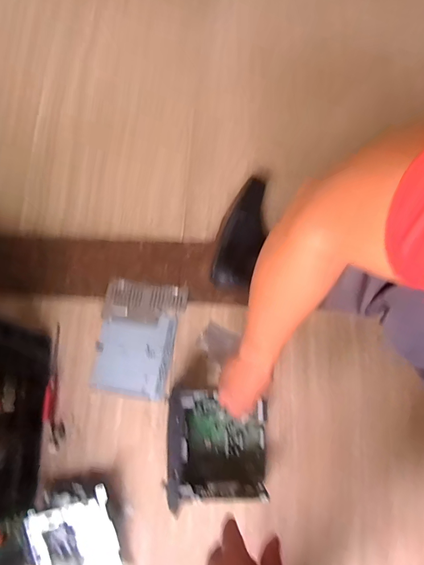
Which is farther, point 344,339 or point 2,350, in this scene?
point 344,339

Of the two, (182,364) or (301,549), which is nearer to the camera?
(301,549)

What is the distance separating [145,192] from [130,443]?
21.35 inches

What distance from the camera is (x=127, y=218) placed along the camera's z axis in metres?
0.86

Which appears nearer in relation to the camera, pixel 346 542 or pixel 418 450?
pixel 346 542

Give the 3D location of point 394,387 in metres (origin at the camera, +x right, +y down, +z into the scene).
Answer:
(0.366, 0.210, 0.680)

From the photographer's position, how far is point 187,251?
82.9 cm

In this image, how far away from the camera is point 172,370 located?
715 mm

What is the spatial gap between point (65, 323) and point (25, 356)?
0.368 ft

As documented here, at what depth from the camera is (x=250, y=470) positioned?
2.065ft

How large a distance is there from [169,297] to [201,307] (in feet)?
0.24

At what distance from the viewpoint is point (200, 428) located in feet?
2.16

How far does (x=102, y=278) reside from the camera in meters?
0.79

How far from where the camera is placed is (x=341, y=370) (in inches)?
27.92

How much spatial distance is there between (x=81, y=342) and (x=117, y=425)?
0.20 metres

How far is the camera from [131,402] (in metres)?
0.73

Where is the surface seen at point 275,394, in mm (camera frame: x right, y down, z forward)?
(128, 226, 696)

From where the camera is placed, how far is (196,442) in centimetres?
63.5

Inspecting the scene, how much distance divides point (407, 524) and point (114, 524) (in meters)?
0.53

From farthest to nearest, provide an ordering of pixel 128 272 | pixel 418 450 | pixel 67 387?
1. pixel 128 272
2. pixel 67 387
3. pixel 418 450

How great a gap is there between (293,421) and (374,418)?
157 mm

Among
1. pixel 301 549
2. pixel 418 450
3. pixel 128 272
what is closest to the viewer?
pixel 301 549

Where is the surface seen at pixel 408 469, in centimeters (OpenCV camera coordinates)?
(37.4, 35.3, 61.8)
